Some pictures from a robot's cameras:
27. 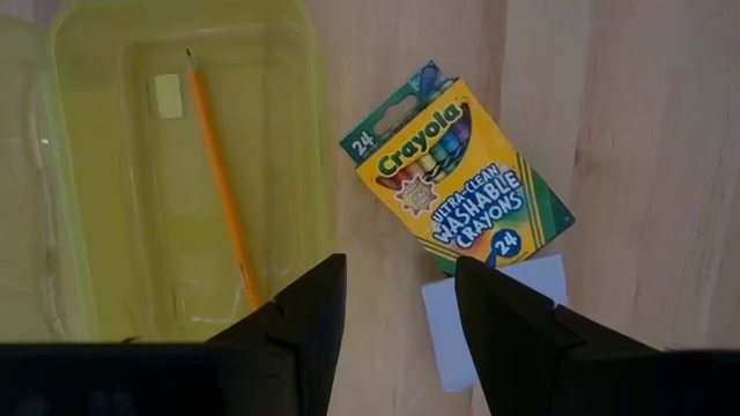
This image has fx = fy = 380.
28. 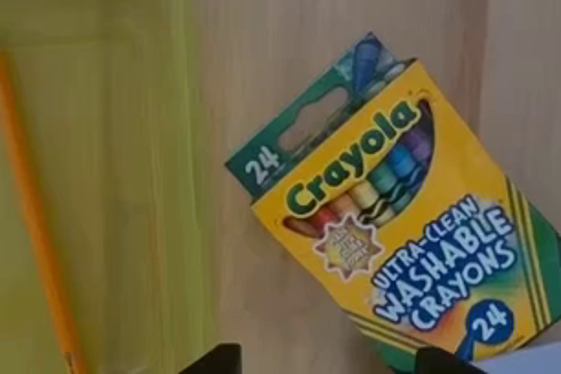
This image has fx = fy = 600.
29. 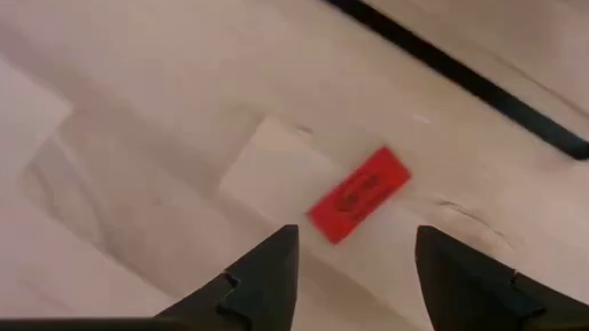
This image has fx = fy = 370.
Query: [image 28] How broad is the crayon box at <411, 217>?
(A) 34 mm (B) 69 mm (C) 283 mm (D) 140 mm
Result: B
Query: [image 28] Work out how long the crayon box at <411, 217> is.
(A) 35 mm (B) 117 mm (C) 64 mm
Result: B
